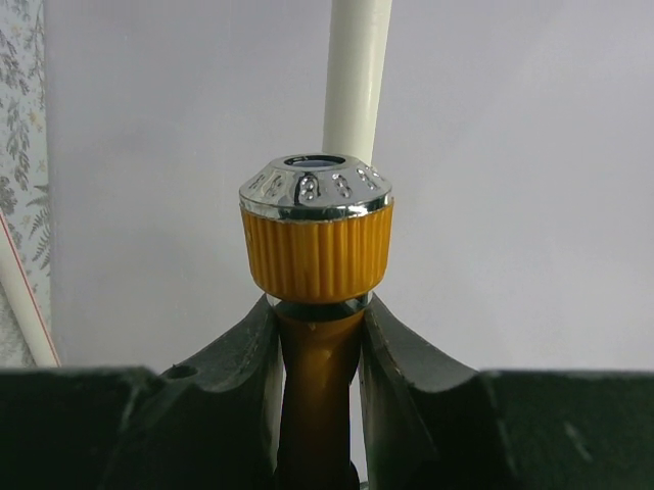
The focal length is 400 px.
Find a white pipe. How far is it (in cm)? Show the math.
Position in the image: (360, 20)
Edges: (327, 75), (381, 81)
Size in pixels = √((381 − 327)² + (81 − 75)²) = 54 px
Physical size ≈ 2.3 cm
Depth = focal length × physical size / size in pixels = 400 × 2.3 / 54 = 17.0 cm
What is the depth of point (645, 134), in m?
0.547
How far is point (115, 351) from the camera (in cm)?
58.5
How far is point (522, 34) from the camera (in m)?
0.521
